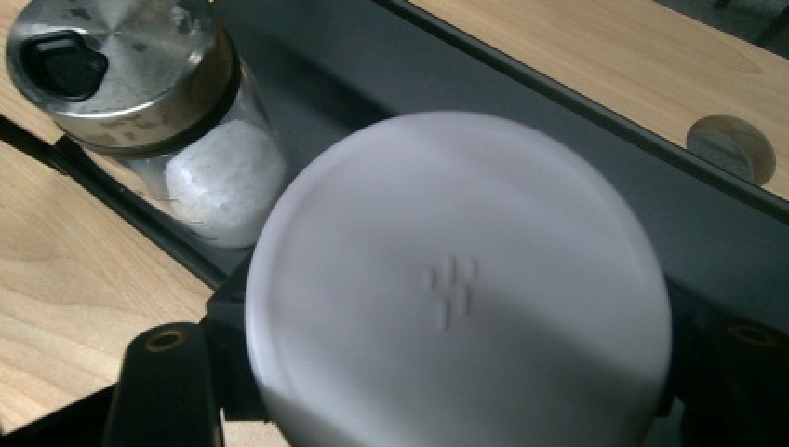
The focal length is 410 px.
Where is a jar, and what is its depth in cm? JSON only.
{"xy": [129, 69], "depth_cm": 10.6}
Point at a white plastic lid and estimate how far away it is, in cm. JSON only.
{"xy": [458, 321], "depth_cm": 6.9}
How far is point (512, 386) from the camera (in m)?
0.064
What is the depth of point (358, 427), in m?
0.062
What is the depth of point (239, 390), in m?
0.071
